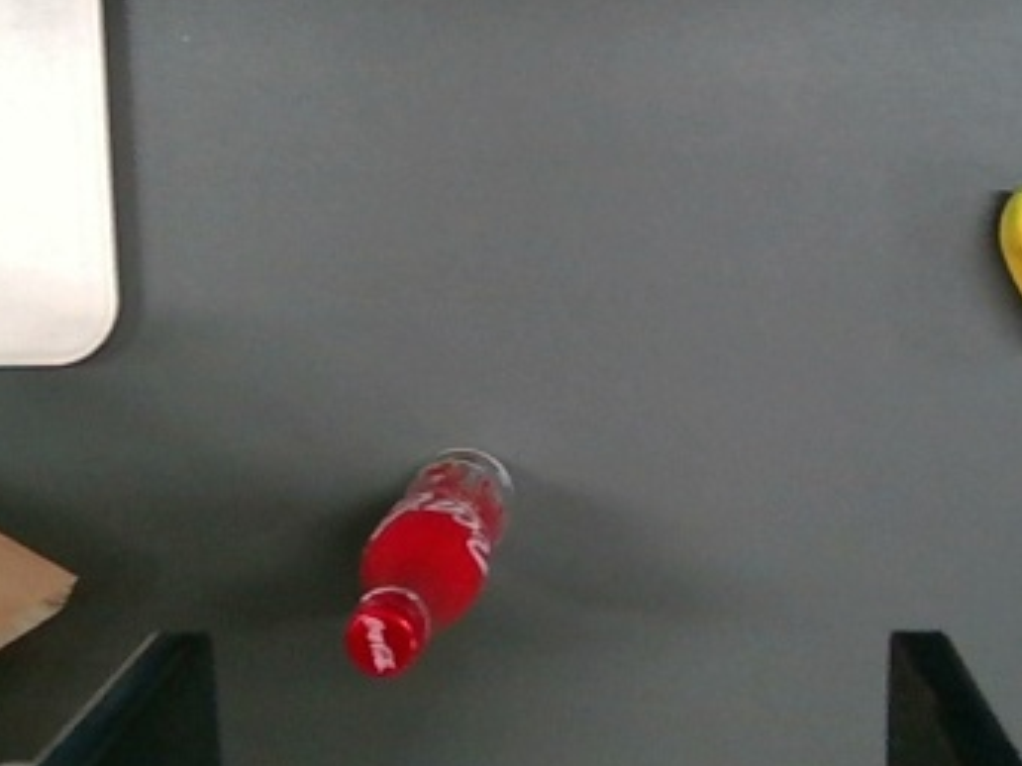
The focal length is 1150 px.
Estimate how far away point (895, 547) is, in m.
0.604
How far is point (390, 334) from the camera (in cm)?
60.1
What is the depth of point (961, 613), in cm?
60.7
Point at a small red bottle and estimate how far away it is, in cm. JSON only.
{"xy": [429, 550], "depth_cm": 47.4}
